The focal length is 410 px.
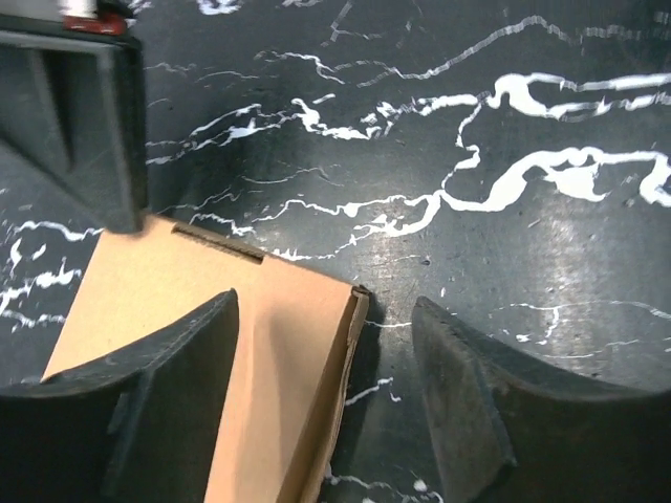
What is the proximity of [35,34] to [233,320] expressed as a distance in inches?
4.59

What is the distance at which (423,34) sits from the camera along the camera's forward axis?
8.10 inches

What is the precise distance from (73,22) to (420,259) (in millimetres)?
160

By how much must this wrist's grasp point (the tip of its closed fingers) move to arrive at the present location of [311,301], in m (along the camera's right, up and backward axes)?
(-0.004, 0.001, -0.011)

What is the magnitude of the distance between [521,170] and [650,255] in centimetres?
5.9

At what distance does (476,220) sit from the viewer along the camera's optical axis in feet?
0.592

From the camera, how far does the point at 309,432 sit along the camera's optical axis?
0.156m

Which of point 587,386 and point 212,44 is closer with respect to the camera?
point 587,386

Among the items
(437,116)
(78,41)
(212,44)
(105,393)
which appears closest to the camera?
(105,393)

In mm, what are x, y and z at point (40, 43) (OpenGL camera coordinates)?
(-96, 71, -136)

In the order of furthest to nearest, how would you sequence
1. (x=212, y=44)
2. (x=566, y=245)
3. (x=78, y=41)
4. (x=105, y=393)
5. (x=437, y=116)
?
(x=212, y=44) → (x=437, y=116) → (x=566, y=245) → (x=78, y=41) → (x=105, y=393)

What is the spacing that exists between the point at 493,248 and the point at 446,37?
0.357ft

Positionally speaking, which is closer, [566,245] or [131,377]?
[131,377]

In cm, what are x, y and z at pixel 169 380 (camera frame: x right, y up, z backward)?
(-3.4, -2.7, -8.7)

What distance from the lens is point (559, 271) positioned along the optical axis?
0.167 m

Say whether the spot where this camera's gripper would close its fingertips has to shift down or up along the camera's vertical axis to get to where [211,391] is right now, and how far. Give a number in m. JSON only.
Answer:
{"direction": "down", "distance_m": 0.020}

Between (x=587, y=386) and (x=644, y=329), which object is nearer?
(x=587, y=386)

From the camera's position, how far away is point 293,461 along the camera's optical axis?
151 mm

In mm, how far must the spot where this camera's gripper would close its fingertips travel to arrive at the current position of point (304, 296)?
15

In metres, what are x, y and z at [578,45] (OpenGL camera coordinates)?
(0.112, 0.094, -0.182)

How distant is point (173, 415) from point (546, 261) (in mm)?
151

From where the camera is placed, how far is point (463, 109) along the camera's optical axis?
19.2 centimetres

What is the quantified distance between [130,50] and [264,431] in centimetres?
15.7

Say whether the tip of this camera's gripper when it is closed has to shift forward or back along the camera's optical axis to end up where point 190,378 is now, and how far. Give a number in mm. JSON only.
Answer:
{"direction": "back", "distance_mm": 50}

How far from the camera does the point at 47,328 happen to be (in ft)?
0.788

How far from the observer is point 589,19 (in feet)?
0.600

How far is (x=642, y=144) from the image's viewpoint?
6.56 inches
